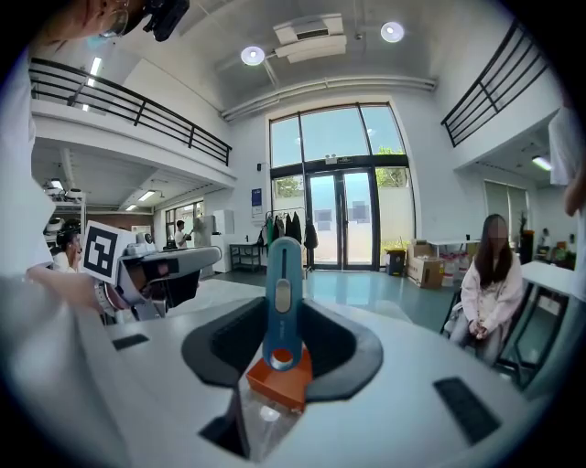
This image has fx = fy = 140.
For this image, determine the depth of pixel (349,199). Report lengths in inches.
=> Relative to the camera, pixel (349,199) sits at a depth of 117.3 inches.
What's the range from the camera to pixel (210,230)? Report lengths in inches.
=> Pixel (210,230) lies at roughly 135.6 inches from the camera.
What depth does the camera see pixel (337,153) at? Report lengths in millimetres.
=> Looking through the camera, pixel (337,153) is about 2958 millimetres away.
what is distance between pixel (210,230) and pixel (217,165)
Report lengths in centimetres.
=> The distance from pixel (210,230) to pixel (217,165) is 169.2 centimetres.
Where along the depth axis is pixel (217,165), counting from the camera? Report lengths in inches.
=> Pixel (217,165) has a depth from the camera of 116.9 inches.
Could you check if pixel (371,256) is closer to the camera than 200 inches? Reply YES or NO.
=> YES
